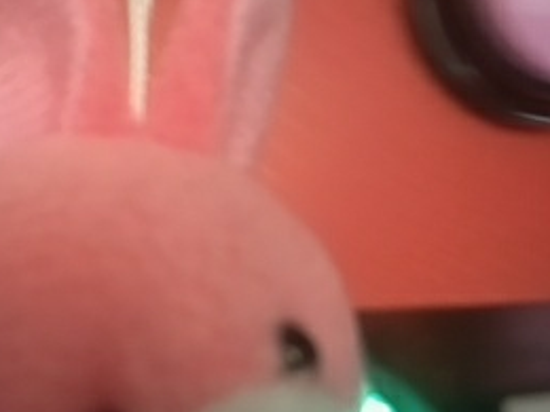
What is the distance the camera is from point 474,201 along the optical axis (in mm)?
234

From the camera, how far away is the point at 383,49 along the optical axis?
22.4 centimetres

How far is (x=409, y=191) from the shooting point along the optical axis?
228 mm

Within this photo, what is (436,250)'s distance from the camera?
231 mm

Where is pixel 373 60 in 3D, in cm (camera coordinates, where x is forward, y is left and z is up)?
(22.4, -3.1, 4.5)

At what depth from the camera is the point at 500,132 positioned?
0.236 metres

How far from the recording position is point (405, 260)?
8.98 inches

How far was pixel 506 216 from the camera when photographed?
23.8 cm

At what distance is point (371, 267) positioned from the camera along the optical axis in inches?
8.86

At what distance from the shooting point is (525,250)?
240mm
